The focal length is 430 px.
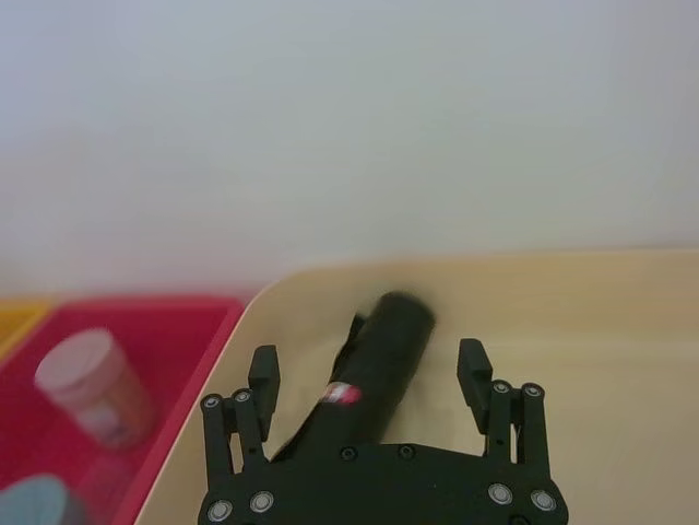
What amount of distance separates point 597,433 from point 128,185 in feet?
1.226

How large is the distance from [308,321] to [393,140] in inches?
6.29

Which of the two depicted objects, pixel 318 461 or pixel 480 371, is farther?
pixel 480 371

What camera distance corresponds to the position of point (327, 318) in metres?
0.354

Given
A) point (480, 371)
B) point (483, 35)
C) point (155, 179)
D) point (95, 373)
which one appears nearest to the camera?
point (480, 371)

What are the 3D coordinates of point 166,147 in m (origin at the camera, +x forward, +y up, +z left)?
(0.301, 0.081, 0.130)

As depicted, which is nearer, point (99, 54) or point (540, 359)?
point (99, 54)

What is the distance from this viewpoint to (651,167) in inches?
10.49

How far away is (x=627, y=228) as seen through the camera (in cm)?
29.3

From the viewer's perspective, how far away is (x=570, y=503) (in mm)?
244

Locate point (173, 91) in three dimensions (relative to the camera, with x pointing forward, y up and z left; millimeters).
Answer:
(274, 110, 115)

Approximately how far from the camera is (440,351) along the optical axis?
0.345 meters

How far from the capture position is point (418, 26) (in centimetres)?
23.3

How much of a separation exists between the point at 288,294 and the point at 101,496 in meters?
0.190

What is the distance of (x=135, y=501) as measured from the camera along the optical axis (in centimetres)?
21.3

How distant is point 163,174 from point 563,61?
27.2 cm

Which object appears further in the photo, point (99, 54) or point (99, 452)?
point (99, 452)

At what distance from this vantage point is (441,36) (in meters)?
0.234

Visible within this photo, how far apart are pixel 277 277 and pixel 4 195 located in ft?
0.759

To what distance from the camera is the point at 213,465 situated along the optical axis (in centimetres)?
12.8

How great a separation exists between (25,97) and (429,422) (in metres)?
0.357

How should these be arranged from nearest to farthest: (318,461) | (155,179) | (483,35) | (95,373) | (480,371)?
(318,461) < (480,371) < (483,35) < (95,373) < (155,179)

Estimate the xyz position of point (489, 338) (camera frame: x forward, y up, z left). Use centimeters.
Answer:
(33.9, -6.1, -11.0)
